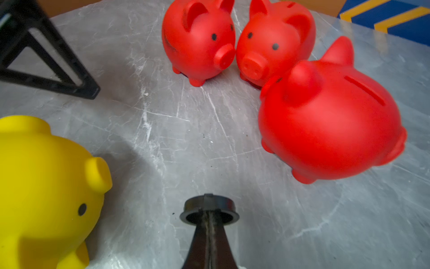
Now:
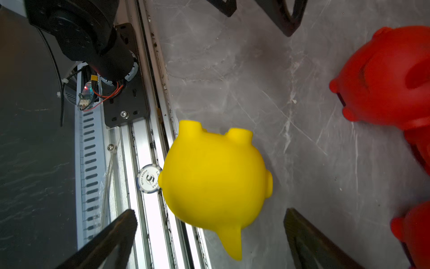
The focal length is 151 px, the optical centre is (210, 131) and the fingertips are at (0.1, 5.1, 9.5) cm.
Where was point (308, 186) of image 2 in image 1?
[181, 157]
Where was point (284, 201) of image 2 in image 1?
[160, 188]
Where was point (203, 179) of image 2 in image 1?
out of view
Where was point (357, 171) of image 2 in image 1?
[219, 120]
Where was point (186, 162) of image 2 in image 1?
out of view
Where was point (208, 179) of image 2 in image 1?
out of view
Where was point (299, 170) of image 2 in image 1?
[167, 148]
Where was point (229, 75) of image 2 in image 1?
[69, 102]
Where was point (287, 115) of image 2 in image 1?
[142, 108]
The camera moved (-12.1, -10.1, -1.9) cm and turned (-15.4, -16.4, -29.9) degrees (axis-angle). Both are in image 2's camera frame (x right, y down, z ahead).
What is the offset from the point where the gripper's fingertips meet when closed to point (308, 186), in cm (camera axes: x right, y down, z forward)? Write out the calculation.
In image 1: (181, 157)
Lens distortion: small
Without the rotation = (181, 157) rotated by (15.4, 16.4, 29.9) degrees = (224, 111)
Disparity in x = 224 - 308 = -84 px
Pixels from centre = 224 - 210 = 14 px
Depth = (focal length * move right - pixels from centre * move ahead) / disparity = (151 * (-12.1) - 14 * (-1.9)) / (-84) = (-1827.1 - (-26.6)) / (-84) = -1800.5 / (-84) = 21.4 cm
Right of the camera: about 14.0 cm
Down from the camera: about 7.3 cm
From the fingertips = (right, down, depth) - fingertips = (14.0, 7.3, 21.4) - (0.1, 5.1, 9.5) = (13.9, 2.2, 11.9) cm
If I closed now, would that point be between the fingertips? no
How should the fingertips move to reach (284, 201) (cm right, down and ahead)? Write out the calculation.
In image 1: (160, 188)
Lens distortion: small
Without the rotation = (160, 188) rotated by (15.4, 16.4, 29.9) degrees = (195, 126)
Disparity in x = 195 - 284 = -89 px
Pixels from centre = 195 - 210 = -15 px
Depth = (focal length * move right - pixels from centre * move ahead) / disparity = (151 * (-12.1) - (-15) * (-1.9)) / (-89) = (-1827.1 - 28.5) / (-89) = -1855.6 / (-89) = 20.8 cm
Right of the camera: about 10.2 cm
Down from the camera: about 9.0 cm
From the fingertips = (right, down, depth) - fingertips = (10.2, 9.0, 20.8) - (0.1, 5.1, 9.5) = (10.1, 3.9, 11.3) cm
If I closed now, would that point be between the fingertips? no
